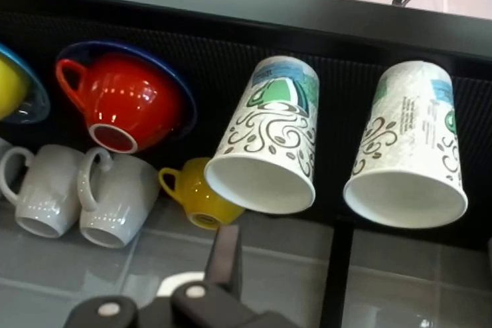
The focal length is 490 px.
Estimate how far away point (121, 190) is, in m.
0.605
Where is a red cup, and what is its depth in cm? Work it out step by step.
Position in the image: (127, 99)
Opposite edges: (101, 56), (155, 144)
Apparent size = √((155 - 101)² + (144 - 56)²) = 103 px
True size ≈ 9.0 cm
Depth = focal length · true size / apparent size = 490 · 9.0 / 103 = 42.8 cm
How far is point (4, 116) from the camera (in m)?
0.489
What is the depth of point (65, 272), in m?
0.636
